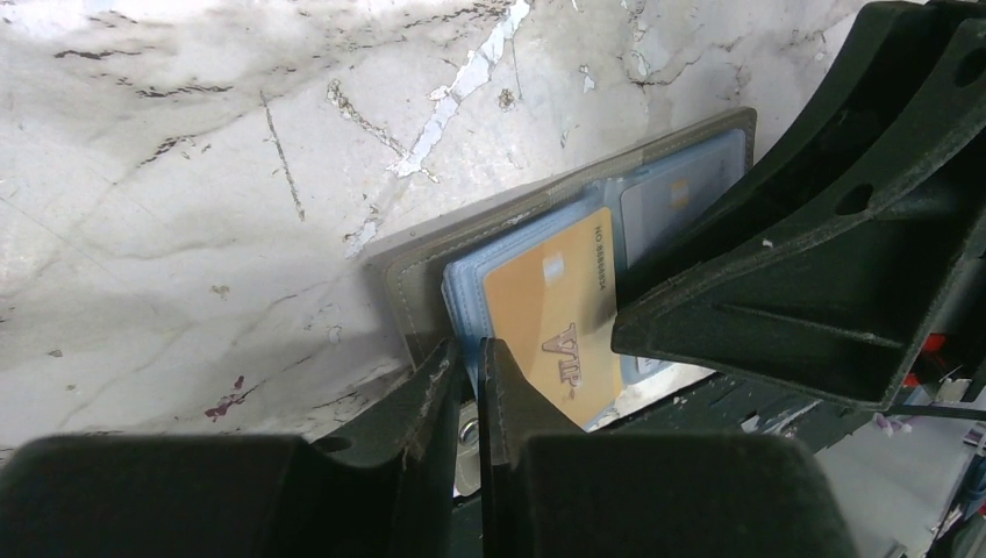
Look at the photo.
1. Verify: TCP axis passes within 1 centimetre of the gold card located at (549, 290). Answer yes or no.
No
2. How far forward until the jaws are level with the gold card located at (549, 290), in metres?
0.021 metres
